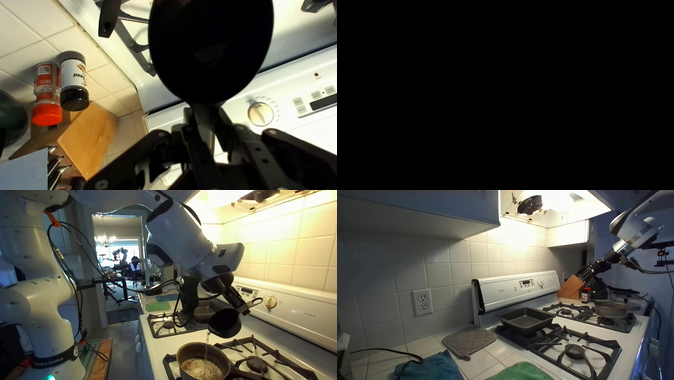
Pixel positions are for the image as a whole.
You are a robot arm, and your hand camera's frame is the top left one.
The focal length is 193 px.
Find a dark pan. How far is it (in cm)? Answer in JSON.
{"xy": [210, 89], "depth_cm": 16.0}
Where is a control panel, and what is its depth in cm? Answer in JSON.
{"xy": [287, 113], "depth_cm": 40.3}
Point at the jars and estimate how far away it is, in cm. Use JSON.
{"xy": [74, 74], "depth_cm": 34.2}
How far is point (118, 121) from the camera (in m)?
0.606
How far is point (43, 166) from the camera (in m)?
0.237
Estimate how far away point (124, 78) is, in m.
0.488
